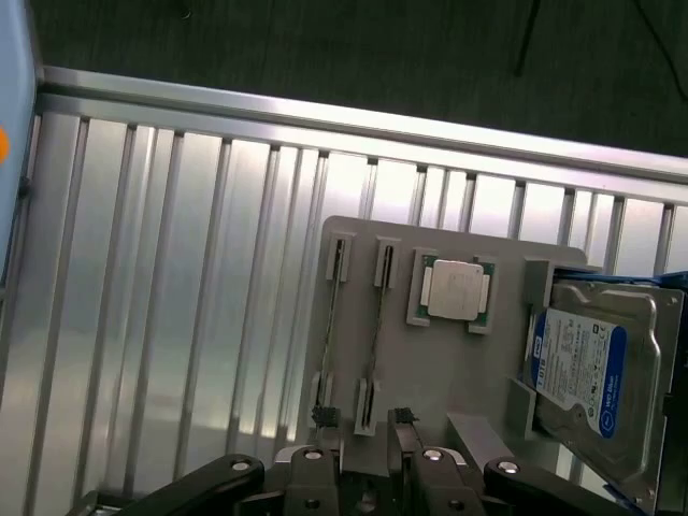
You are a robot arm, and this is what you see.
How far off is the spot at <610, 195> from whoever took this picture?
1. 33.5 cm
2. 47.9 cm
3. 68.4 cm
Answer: 1.
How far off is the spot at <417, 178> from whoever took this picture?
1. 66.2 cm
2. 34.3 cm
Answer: 2.
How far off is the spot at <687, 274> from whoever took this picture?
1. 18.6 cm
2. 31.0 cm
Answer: 1.
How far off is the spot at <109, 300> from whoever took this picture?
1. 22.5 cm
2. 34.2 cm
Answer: 2.
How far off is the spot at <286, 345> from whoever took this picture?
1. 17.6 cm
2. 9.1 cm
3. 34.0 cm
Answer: 3.
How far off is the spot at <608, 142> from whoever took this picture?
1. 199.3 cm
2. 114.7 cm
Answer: 2.
